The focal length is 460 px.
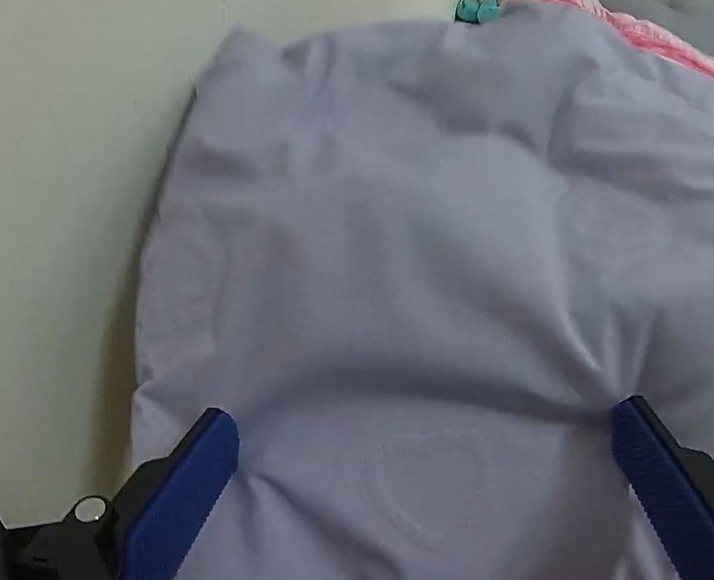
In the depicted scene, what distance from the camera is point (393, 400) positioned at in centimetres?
11.6

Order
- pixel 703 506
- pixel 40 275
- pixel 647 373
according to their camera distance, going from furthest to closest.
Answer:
pixel 40 275
pixel 647 373
pixel 703 506

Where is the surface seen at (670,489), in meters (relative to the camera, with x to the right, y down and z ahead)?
(0.061, 0.041, 0.070)

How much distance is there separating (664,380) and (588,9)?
1.224 metres

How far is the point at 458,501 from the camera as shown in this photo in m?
0.102

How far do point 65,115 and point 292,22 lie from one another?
218mm

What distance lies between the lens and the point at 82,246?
0.603ft

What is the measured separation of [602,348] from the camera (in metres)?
0.103

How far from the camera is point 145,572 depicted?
6.5cm

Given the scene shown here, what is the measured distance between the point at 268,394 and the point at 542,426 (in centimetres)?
7.3

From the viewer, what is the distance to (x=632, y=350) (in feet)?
0.334

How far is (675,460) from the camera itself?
2.81 inches

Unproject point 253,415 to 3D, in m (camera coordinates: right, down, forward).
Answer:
(-0.030, 0.035, 0.123)

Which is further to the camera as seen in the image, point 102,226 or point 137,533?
point 102,226

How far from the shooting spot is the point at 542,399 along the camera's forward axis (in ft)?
0.346

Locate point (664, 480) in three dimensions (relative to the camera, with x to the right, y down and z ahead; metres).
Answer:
(0.061, 0.040, 0.073)

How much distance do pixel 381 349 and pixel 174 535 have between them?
0.219ft

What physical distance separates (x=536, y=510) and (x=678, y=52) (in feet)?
4.242

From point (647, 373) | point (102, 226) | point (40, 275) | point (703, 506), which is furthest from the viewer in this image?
point (102, 226)

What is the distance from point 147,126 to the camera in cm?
20.3

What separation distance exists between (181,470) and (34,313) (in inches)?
5.09

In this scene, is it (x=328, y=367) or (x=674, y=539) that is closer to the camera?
(x=674, y=539)

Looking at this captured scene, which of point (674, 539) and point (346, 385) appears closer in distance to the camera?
point (674, 539)
